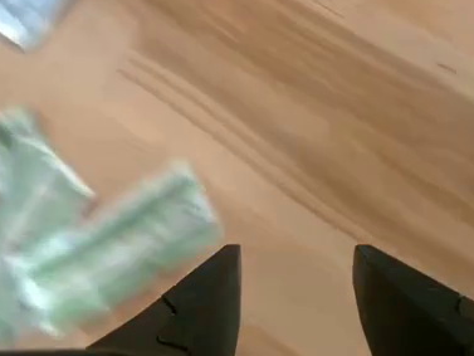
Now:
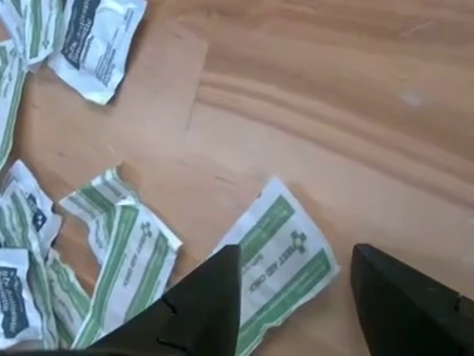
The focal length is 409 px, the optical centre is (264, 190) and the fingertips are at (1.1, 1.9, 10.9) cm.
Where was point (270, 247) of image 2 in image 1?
[172, 211]
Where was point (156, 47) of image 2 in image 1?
[90, 9]
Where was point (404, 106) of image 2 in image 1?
[280, 129]
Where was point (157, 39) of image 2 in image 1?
[93, 3]
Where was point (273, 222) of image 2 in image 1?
[176, 191]
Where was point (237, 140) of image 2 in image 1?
[151, 117]
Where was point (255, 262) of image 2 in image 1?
[159, 220]
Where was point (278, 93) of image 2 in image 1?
[194, 92]
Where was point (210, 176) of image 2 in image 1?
[123, 140]
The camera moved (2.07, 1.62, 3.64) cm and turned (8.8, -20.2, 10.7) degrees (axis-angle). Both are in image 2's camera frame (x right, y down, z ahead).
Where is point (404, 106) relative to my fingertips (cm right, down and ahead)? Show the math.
Match in image 1: (280, 129)
Lens distortion: small
Corrected for the turn = (280, 129) rotated by (-8.8, 20.2, -10.7) degrees = (424, 174)
Shift in y = 174 - 106 = 68 px
Pixels from centre = 174 - 190 = -16 px
Depth = (focal length * move down - pixels from centre * move ahead) / shift = (409 * 1.62 - (-16) * 3.64) / 68 = (662.58 - (-58.24)) / 68 = 720.82 / 68 = 10.6 cm
Right of the camera = (x - centre x) * depth / focal length = (404 - 264) * 10.6 / 409 = 3.6 cm
Down from the camera = (y - centre y) * depth / focal length = (106 - 190) * 10.6 / 409 = -2.2 cm
Offset = (right, down, depth) - fingertips = (3.6, -2.2, 10.6) - (1.1, 1.9, 10.9) = (2.5, -4.1, -0.3) cm
Between the fingers? no
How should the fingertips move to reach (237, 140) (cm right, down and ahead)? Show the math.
Match in image 1: (151, 117)
Lens distortion: small
Corrected for the turn = (151, 117) rotated by (-8.8, 20.2, -10.7) degrees = (293, 190)
Shift in x = 293 - 237 = 56 px
Pixels from centre = 293 - 264 = 29 px
Depth = (focal length * move right - pixels from centre * move ahead) / shift = (409 * 2.07 - 29 * 3.64) / 56 = (846.63 - 105.56) / 56 = 741.07 / 56 = 13.2 cm
Right of the camera = (x - centre x) * depth / focal length = (237 - 264) * 13.2 / 409 = -0.9 cm
Down from the camera = (y - centre y) * depth / focal length = (140 - 190) * 13.2 / 409 = -1.6 cm
Offset = (right, down, depth) - fingertips = (-0.9, -1.6, 13.2) - (1.1, 1.9, 10.9) = (-2.0, -3.5, 2.3) cm
Between the fingers? no
